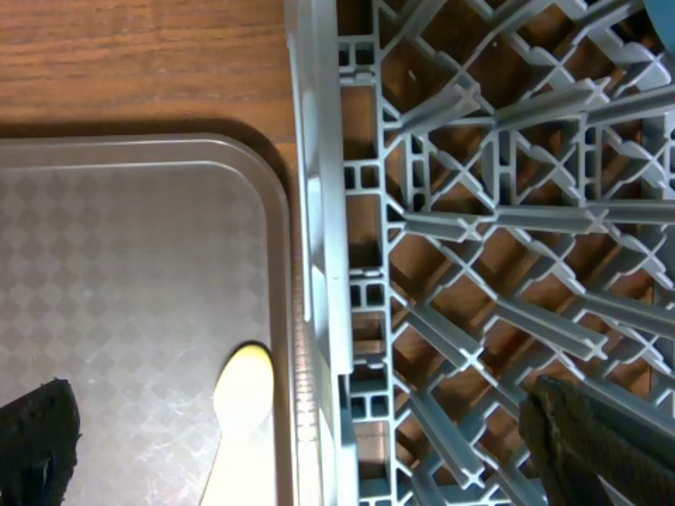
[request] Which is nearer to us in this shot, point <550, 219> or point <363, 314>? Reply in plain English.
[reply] Point <550, 219>, by the look of it.
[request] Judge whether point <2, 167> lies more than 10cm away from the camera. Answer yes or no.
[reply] yes
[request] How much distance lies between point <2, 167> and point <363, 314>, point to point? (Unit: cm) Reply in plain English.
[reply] They're about 22.6cm apart.
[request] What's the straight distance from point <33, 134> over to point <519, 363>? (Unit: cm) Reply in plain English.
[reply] Somewhere around 32.2cm.
